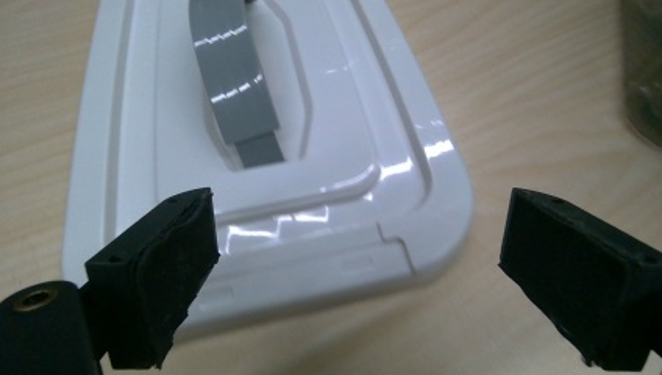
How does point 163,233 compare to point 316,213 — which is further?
point 316,213

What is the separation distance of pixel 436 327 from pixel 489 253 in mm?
39

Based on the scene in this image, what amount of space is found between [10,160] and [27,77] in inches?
2.25

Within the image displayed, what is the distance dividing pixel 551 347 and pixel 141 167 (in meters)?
0.185

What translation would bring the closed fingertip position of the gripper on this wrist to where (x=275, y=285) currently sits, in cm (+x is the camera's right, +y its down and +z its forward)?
(-3.0, 2.9, 1.3)

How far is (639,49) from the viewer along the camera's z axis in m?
0.201

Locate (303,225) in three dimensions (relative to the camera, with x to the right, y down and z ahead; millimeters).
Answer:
(-11, 16, 140)

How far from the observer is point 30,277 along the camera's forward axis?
0.449 feet

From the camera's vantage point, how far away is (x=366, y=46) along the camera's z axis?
0.628 ft

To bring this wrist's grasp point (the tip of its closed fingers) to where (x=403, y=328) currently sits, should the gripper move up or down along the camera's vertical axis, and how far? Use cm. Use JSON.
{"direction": "down", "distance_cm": 4.6}

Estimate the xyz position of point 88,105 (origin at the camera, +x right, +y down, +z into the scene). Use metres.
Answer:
(-0.122, -0.041, 0.168)

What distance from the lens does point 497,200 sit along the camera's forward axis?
6.08 inches

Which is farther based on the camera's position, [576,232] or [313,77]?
[313,77]

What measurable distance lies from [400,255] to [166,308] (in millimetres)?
87

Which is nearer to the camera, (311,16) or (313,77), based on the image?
(313,77)

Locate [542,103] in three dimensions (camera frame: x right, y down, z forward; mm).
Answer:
(114, -45, 182)

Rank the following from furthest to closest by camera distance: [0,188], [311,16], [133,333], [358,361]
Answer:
[311,16] → [0,188] → [358,361] → [133,333]

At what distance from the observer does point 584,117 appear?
0.177 meters

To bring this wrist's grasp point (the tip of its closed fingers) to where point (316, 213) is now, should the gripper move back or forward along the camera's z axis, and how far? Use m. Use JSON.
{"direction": "forward", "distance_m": 0.029}

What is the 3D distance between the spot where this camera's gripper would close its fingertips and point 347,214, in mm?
30

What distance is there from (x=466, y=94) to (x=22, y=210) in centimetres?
22.3

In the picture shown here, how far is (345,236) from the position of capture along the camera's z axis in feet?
0.446

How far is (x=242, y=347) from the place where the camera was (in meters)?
0.126

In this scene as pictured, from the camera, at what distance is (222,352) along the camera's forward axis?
0.410 feet

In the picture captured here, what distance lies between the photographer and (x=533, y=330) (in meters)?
0.129

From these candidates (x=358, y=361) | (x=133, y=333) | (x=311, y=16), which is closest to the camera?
(x=133, y=333)

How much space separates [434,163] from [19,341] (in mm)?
139
